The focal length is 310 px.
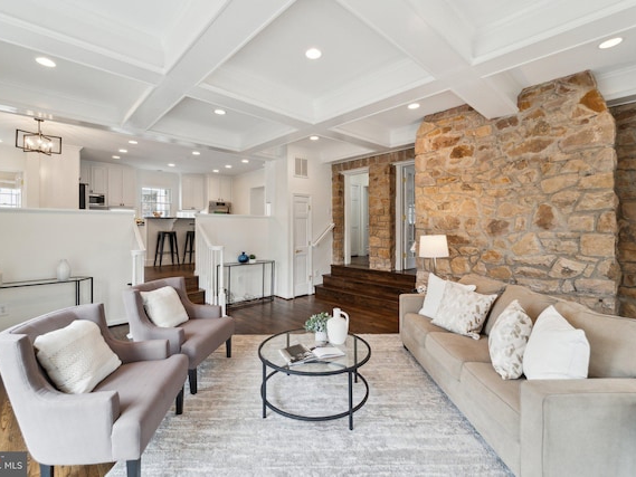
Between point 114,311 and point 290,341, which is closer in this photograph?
point 290,341

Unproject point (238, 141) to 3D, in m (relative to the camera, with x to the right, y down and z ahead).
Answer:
(-1.37, -1.67, 5.28)

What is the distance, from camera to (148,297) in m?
2.68

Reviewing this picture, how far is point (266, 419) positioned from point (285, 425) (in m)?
0.15

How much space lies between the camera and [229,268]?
537cm

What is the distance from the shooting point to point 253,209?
27.5 feet

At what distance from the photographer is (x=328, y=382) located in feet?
8.81

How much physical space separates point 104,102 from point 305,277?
4.23 metres

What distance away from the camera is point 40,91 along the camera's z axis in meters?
3.35

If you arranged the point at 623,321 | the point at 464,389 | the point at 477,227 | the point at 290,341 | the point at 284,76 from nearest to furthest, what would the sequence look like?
the point at 623,321 < the point at 464,389 < the point at 290,341 < the point at 284,76 < the point at 477,227

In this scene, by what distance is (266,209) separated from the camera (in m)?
6.37

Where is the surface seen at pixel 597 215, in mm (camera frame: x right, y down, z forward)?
(2751, -232, 3164)

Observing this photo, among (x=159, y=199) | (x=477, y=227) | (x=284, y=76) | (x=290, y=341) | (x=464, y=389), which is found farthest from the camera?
(x=159, y=199)

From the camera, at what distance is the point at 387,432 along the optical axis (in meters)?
2.04

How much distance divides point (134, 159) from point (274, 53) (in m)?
5.17

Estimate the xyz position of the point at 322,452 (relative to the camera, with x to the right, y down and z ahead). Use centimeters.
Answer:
(2, 127, 184)

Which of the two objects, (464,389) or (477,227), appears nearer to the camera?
(464,389)

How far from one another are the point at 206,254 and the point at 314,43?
354 centimetres

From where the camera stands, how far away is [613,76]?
3194 millimetres

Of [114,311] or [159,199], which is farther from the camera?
[159,199]

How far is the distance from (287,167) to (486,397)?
15.6 ft

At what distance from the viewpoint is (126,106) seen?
3752mm

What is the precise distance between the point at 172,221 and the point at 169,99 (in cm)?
455
